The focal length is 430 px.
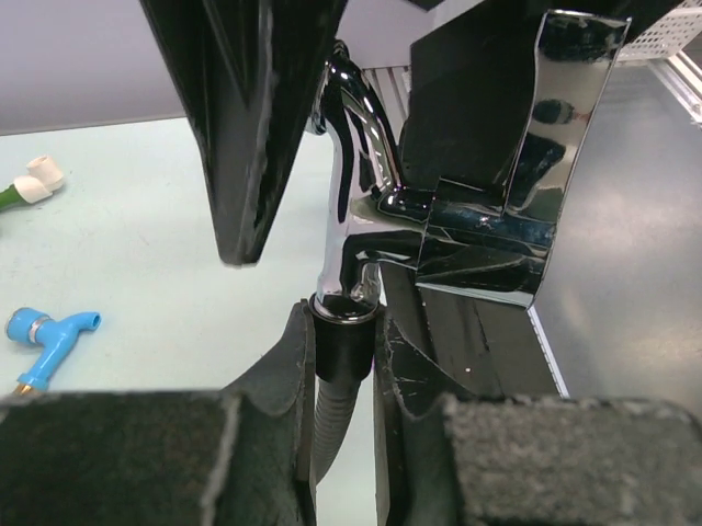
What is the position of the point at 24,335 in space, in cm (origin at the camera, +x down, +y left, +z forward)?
(7.7, 36.7, 47.1)

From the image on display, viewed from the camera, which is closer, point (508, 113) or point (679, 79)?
point (508, 113)

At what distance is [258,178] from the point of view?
8.8 cm

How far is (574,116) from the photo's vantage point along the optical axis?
0.340 feet

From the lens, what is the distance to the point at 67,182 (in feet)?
2.061

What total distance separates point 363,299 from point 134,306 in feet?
1.556

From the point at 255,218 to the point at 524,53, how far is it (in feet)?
0.259

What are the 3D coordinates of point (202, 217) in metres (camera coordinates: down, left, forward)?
(-0.067, 0.210, 0.588)

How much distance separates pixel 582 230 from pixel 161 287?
0.545 metres

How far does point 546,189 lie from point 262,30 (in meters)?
0.073

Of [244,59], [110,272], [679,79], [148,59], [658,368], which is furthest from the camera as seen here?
[679,79]

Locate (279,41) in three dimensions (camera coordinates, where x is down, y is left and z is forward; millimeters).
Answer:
(-39, 13, 75)

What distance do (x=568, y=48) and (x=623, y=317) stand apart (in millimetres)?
480

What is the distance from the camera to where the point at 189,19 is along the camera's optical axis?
0.095 m

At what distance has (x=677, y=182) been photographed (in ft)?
1.990

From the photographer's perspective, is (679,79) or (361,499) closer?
(361,499)

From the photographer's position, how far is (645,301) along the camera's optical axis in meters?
0.501

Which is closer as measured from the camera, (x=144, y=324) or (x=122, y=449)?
(x=122, y=449)

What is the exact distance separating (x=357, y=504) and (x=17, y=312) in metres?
0.423

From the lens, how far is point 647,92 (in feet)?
2.365

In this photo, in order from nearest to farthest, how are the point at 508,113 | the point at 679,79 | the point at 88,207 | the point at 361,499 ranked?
the point at 508,113
the point at 361,499
the point at 88,207
the point at 679,79

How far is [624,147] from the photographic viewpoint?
25.51 inches

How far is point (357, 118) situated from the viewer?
0.341ft
